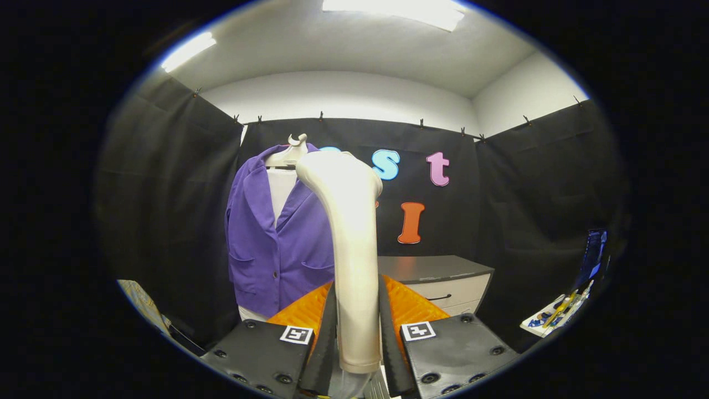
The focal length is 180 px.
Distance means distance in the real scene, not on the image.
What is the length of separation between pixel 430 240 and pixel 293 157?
1036 mm

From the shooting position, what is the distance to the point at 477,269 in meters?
0.589

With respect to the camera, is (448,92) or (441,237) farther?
(448,92)

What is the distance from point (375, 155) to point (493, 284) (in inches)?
54.77

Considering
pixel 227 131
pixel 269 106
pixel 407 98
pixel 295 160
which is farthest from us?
pixel 407 98

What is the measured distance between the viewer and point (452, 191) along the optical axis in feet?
3.921

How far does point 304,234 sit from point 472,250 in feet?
4.084

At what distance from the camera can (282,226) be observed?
48.1 centimetres

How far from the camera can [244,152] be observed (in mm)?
1247

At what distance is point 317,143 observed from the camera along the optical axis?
1.206 meters

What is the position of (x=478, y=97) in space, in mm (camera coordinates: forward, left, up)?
(1722, -1726, 1816)

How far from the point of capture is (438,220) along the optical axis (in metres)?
1.175

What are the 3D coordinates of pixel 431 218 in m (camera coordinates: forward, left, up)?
(1.175, -0.486, -0.090)

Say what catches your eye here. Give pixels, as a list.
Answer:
- hanger [288, 155]

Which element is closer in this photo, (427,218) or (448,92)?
(427,218)

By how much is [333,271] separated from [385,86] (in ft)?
7.892

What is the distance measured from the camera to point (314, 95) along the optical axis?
171.6cm

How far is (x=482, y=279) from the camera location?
0.570 m
